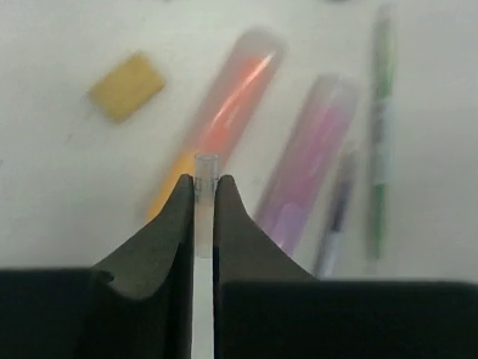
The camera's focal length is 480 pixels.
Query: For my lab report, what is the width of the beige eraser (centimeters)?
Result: About 2.1 cm across.
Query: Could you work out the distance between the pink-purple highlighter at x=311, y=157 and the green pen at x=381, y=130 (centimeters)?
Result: roughly 4.6 cm
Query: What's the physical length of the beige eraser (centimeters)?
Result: Looks like 3.3 cm.
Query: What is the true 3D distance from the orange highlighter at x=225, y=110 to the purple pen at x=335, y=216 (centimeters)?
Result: roughly 9.0 cm
